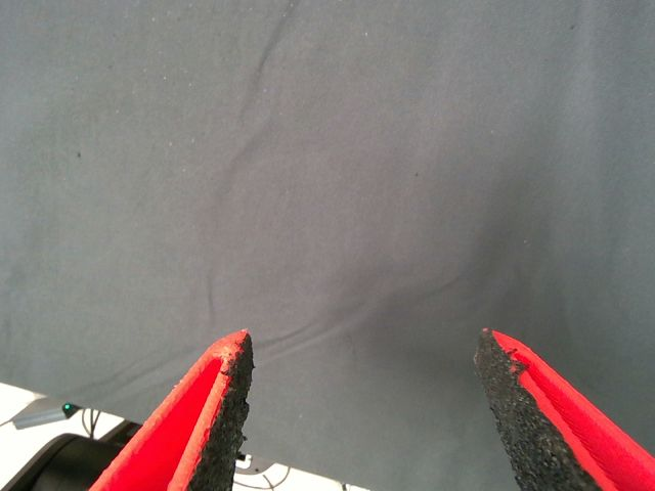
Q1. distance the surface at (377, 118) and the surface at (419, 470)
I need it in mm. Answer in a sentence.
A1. The estimated distance from the surface at (419, 470) to the surface at (377, 118) is 189 mm.

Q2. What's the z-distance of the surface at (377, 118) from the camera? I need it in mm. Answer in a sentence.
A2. The estimated depth of the surface at (377, 118) from the camera is 172 mm.

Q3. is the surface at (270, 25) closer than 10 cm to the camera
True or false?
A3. False

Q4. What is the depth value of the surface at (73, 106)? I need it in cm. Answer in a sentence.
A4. Looking through the camera, the surface at (73, 106) is about 18.7 cm away.

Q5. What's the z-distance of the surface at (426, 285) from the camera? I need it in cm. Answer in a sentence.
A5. Along the camera's viewing axis, the surface at (426, 285) is 19.0 cm out.

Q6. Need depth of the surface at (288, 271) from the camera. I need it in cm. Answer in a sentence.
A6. The camera sees the surface at (288, 271) at a depth of 19.7 cm.

